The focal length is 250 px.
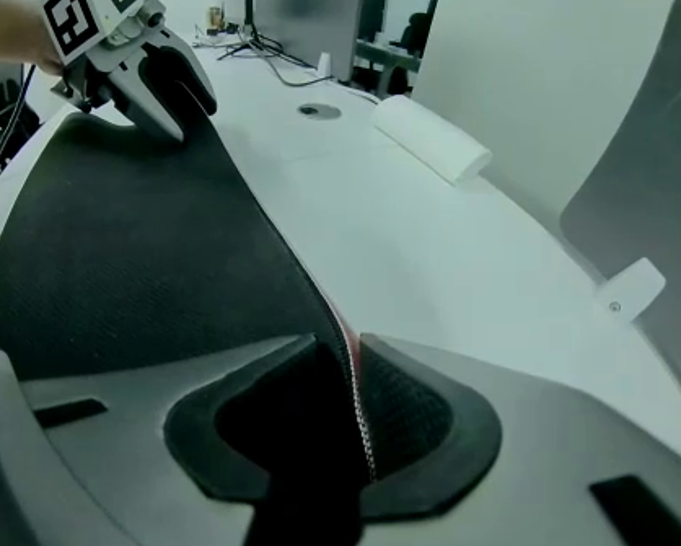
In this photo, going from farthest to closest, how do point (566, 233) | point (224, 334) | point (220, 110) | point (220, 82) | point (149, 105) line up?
point (220, 82) > point (220, 110) > point (566, 233) > point (149, 105) > point (224, 334)

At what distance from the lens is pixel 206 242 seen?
14.8 cm

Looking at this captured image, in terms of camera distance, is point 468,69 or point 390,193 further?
point 468,69

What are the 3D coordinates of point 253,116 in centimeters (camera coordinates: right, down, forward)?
(-12.1, -20.7, 27.7)

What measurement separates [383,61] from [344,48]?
1.294 meters

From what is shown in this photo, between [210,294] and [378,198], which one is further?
[378,198]

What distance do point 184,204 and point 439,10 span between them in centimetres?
69.0

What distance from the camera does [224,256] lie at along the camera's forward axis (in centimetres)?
14.6

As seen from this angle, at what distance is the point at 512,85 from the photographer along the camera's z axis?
1.072 ft

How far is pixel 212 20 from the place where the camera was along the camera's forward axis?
40.88 inches

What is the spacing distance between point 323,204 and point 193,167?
0.121m

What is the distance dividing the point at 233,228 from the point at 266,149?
12.9 centimetres

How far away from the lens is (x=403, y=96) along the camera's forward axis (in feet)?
0.879

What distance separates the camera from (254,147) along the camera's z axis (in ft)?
0.761

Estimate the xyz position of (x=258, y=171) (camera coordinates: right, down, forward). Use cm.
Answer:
(-7.8, -9.2, 20.8)

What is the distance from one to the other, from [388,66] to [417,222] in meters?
1.617

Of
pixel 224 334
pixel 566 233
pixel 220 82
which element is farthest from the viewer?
pixel 220 82

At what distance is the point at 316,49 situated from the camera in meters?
0.394

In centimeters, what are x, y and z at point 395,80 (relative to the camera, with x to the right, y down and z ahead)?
(38.1, -127.7, 130.4)

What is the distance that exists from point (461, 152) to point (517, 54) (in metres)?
0.350

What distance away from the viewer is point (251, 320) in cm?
13.4

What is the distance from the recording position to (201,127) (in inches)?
8.40
